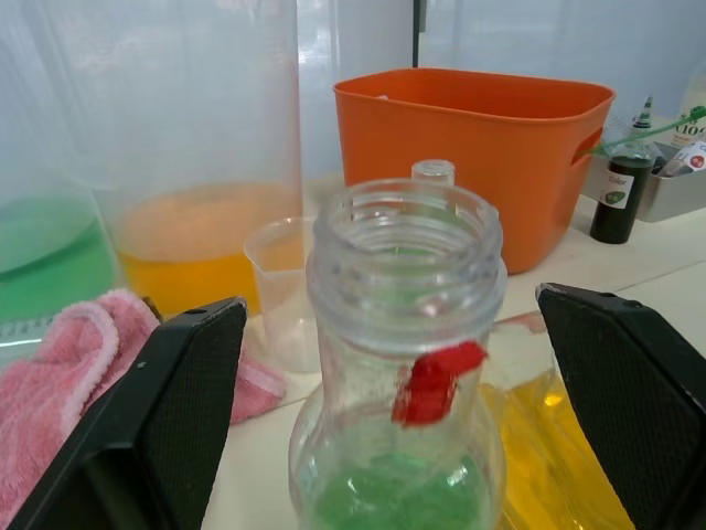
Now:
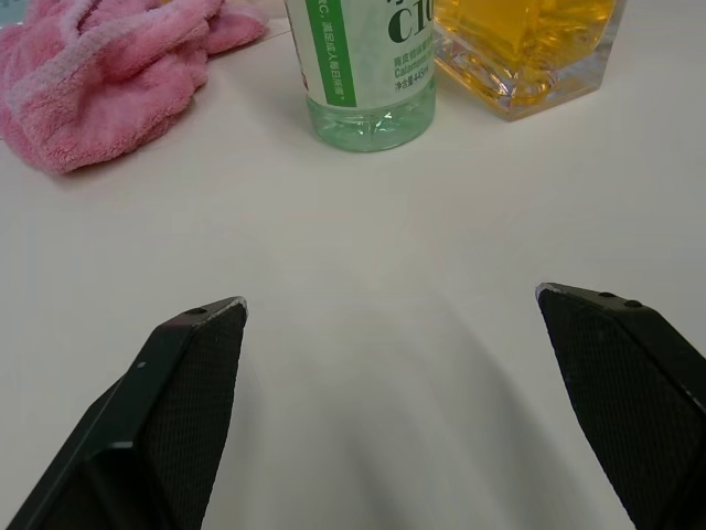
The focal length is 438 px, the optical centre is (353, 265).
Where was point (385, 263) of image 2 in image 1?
out of view
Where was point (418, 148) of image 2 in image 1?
out of view
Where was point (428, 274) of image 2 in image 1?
out of view
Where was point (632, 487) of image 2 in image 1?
on the gripper
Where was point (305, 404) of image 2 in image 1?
out of view
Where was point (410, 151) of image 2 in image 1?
out of view
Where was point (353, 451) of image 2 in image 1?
out of view
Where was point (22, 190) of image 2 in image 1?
out of view
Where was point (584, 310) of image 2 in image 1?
on the gripper
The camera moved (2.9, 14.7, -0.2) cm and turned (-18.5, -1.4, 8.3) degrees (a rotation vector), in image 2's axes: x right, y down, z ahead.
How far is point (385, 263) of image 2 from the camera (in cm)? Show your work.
Same point in image 1: out of view, so can't triangulate
Estimated depth ≈ 17.1 cm
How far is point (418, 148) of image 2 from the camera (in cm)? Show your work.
Same point in image 1: out of view, so can't triangulate
Estimated depth ≈ 21.3 cm
